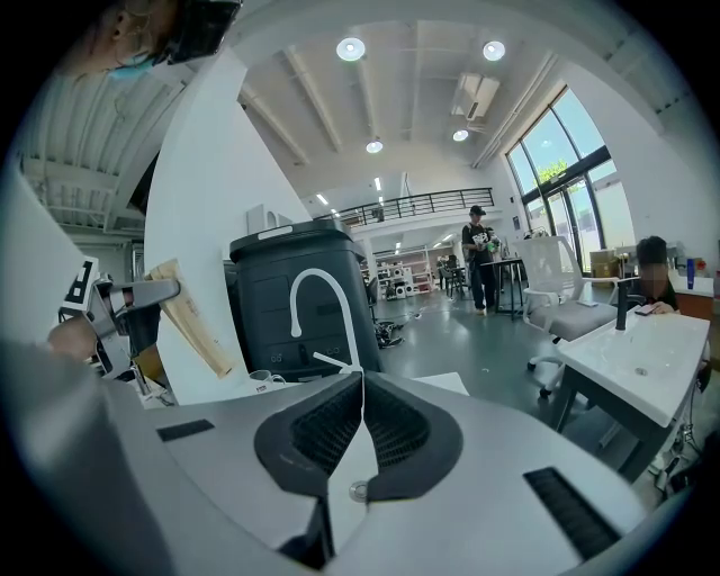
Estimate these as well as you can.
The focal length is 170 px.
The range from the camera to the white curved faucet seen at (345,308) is 35 centimeters.
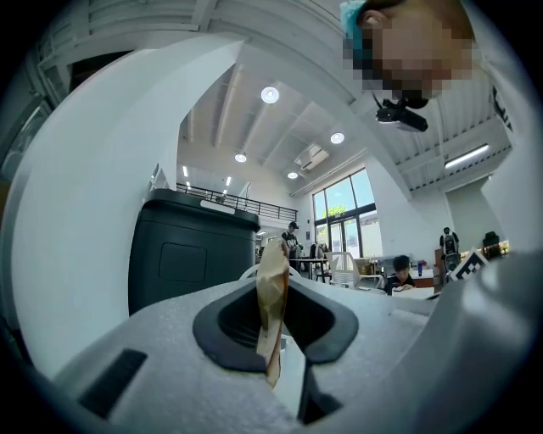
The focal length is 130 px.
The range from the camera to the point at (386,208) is 365 centimeters.
